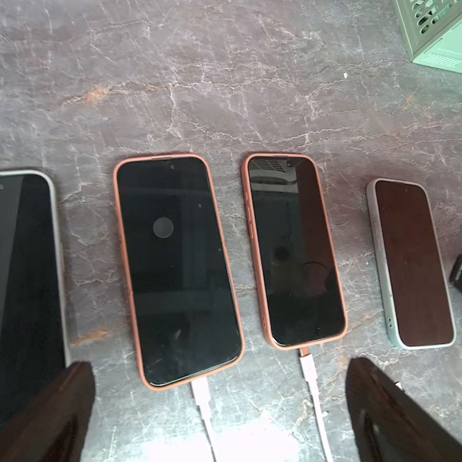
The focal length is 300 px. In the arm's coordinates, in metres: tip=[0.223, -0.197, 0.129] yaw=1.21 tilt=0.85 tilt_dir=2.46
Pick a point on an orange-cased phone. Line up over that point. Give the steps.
Orange-cased phone: pixel (177, 155)
Where the gripper would land: (161, 340)
Offset right in the picture ≈ 0.003 m
Offset up in the picture ≈ 0.127 m
Picture right, in the arm's axes = (cos(yaw), sin(yaw)) = (cos(1.21), sin(1.21)) = (0.353, 0.936)
Picture up, in the arm's axes = (-sin(yaw), cos(yaw)) = (-0.936, 0.353)
Move = offset right * picture right + offset up * picture up = 0.003 * (0.353, 0.936) + 0.127 * (-0.936, 0.353) = (-0.118, 0.048) m
Target = tip + move = (0.223, -0.197) + (-0.118, 0.048) = (0.105, -0.149) m
Length of the move = sqrt((-0.118)^2 + 0.048^2) = 0.127 m
Lined up before moving (within 0.02 m)? 0.127 >= 0.02, so no
